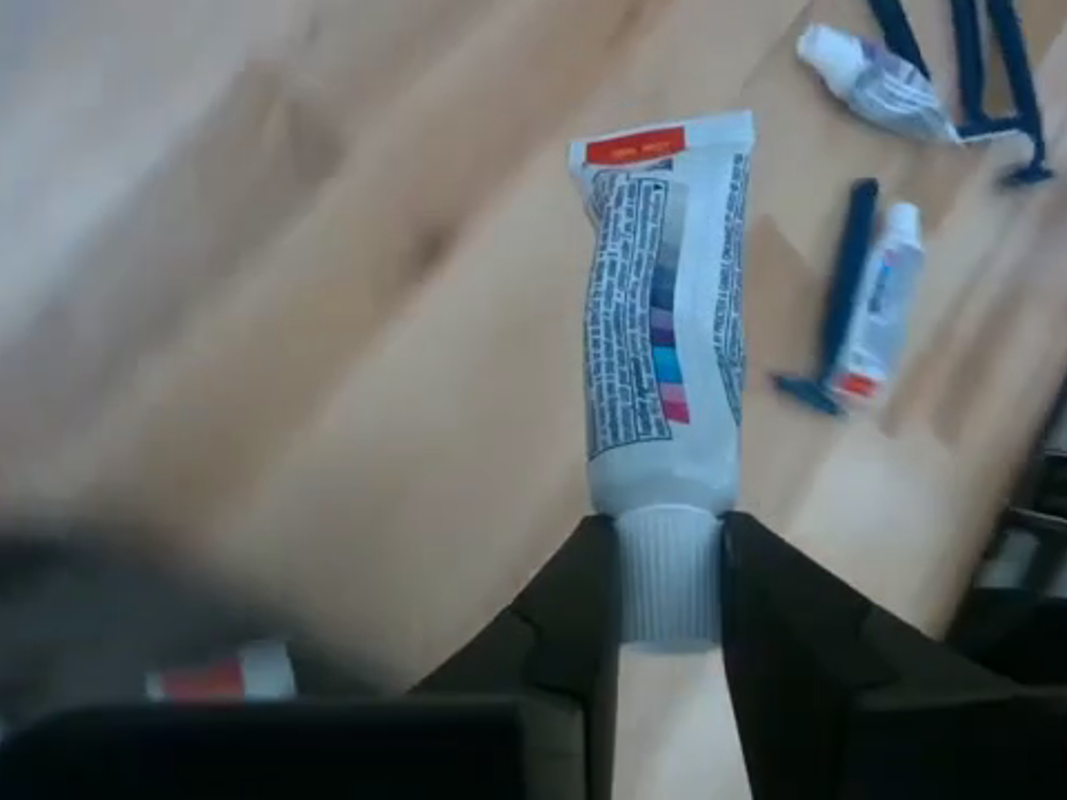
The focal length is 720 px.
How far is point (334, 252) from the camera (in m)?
0.237
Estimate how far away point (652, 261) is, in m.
0.136
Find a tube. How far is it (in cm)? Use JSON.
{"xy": [661, 174], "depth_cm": 14.8}
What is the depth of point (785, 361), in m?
0.333
